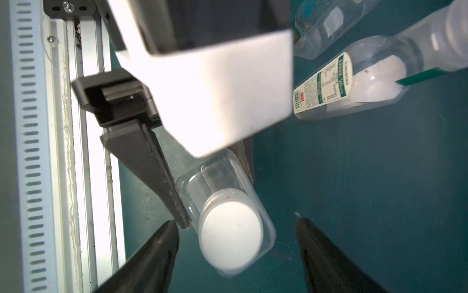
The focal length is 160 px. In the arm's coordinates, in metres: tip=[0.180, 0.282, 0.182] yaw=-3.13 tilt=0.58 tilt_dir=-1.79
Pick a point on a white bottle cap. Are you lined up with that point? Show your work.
White bottle cap: pixel (231, 227)
Spot straight below the gripper: (235, 230)
Gap right in the picture ≈ -0.002 m
Gap up in the picture ≈ 0.002 m
Picture right, in the arm's axes = (cos(yaw), sin(yaw)) = (cos(-3.13), sin(-3.13)) = (-1.000, -0.012)
Picture up, in the arm's axes = (-sin(yaw), cos(yaw)) = (0.012, -1.000)
Move = gap right × picture right + gap up × picture up = -0.002 × (-1.000, -0.012) + 0.002 × (0.012, -1.000) = (0.002, -0.002) m
New position = tip + move = (0.180, 0.282) + (0.002, -0.002) = (0.182, 0.280) m
Length of the move = √(0.002² + (-0.002)²) = 0.003 m
Lined up (within 0.02 m)? 0.003 < 0.02, so yes
